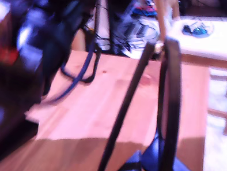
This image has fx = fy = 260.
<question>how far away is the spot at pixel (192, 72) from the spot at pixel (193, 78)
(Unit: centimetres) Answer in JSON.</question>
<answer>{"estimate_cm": 2.0}</answer>
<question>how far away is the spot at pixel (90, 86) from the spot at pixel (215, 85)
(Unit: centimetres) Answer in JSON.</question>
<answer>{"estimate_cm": 113.5}</answer>
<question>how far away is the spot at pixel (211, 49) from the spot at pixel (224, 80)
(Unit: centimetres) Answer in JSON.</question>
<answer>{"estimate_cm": 43.3}</answer>
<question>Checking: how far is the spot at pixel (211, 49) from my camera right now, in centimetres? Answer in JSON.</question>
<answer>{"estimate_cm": 98.1}</answer>
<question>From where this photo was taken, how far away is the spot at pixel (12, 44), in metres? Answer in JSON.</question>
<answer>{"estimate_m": 0.182}</answer>
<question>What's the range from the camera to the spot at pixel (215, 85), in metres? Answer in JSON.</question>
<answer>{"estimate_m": 1.446}</answer>
